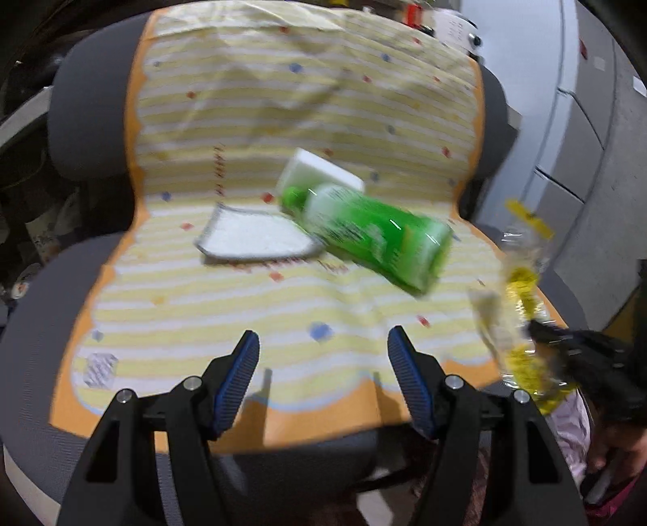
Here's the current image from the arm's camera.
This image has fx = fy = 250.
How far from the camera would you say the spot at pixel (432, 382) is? about 7.4 centimetres
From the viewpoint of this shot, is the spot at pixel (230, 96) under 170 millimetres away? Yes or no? no
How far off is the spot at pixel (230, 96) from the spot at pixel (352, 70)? about 16.8 centimetres
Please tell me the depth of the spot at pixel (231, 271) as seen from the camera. about 22.7 centimetres
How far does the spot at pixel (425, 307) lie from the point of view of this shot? about 21.6 centimetres
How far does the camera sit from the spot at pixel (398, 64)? about 26.6 centimetres
